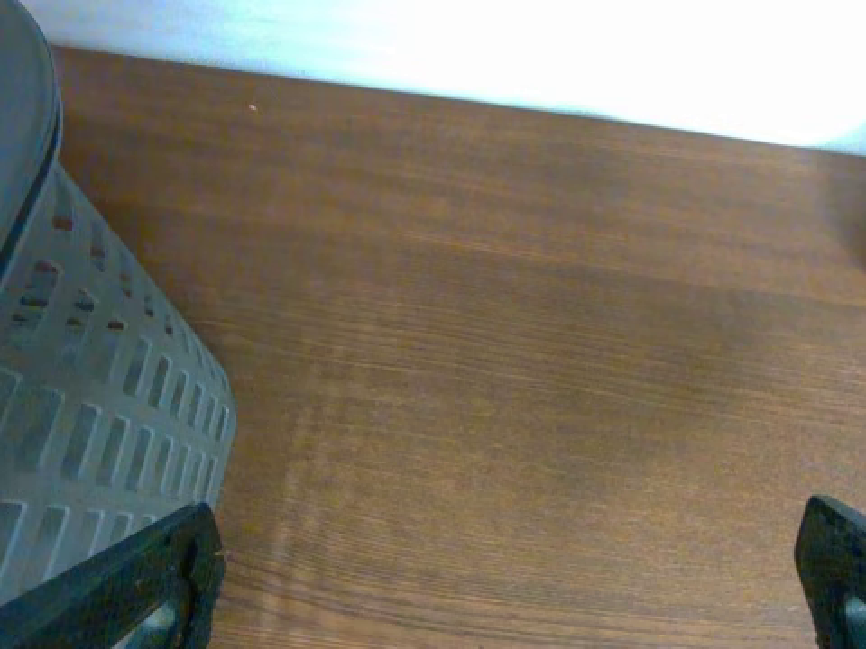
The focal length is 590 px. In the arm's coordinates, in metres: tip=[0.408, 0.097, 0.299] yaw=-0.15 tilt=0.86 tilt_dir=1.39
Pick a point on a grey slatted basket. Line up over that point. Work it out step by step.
Grey slatted basket: at (85, 406)
Where the gripper would land: (494, 565)
Offset right in the picture: about -0.160 m
Offset up in the picture: about 0.052 m
Picture right, in the arm's axes = (cos(yaw), sin(yaw)) = (cos(-0.15), sin(-0.15)) = (0.989, -0.149)
Picture up, in the arm's axes = (-sin(yaw), cos(yaw)) = (0.149, 0.989)
Move = offset right * picture right + offset up * picture up = -0.160 * (0.989, -0.149) + 0.052 * (0.149, 0.989) = (-0.150, 0.075) m
New position = tip + move = (0.408, 0.097) + (-0.150, 0.075) = (0.258, 0.172) m
Length of the move = sqrt((-0.150)^2 + 0.075^2) = 0.168 m
Lined up before the move (within 0.02 m)? 0.168 >= 0.02, so no
